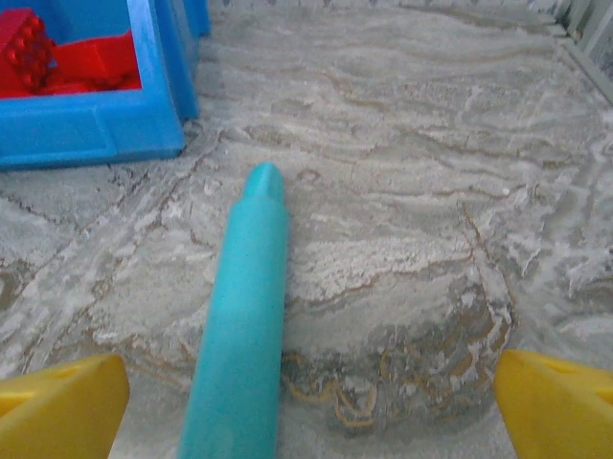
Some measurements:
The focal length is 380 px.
How far am I from the teal stick at (240, 326), measured at the fingertips?
Answer: around 0.060m
